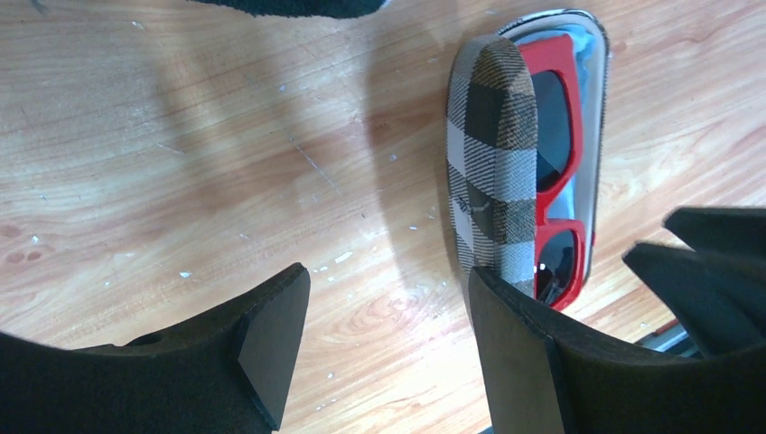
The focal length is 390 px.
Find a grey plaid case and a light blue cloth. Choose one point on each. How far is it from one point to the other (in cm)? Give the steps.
Grey plaid case: pixel (490, 104), depth ≈ 11.8 cm
Light blue cloth: pixel (562, 207), depth ≈ 18.2 cm
Difference in the image plane ≈ 5.8 cm
Depth difference = 18.2 − 11.8 = 6.4 cm
Straight-line distance = √(difference in the image plane² + depth difference²) = √(5.8² + 6.4²) = 8.6 cm
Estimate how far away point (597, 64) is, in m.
0.163
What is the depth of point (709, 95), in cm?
23.9
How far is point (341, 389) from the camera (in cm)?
23.2
